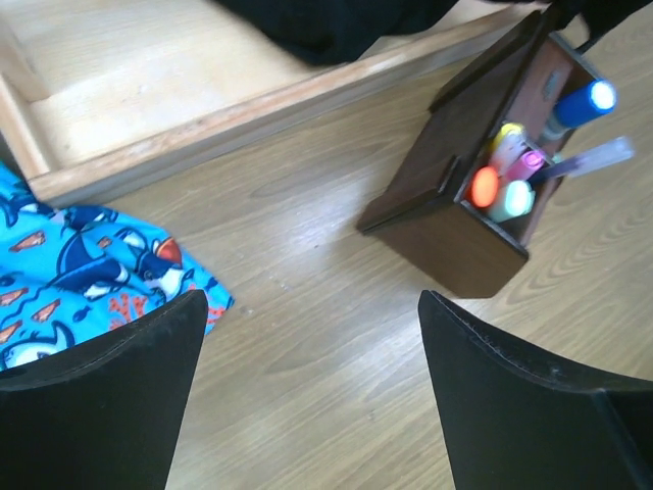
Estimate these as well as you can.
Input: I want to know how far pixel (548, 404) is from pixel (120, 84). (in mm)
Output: The distance is about 391 mm.
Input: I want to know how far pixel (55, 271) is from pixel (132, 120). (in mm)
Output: The distance is about 143 mm.
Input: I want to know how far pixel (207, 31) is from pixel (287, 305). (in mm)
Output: The distance is about 268 mm.
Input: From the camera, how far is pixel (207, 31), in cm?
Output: I'd say 37.3 cm.
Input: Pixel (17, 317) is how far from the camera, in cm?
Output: Its depth is about 29.8 cm.
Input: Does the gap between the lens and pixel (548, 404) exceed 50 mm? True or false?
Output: true
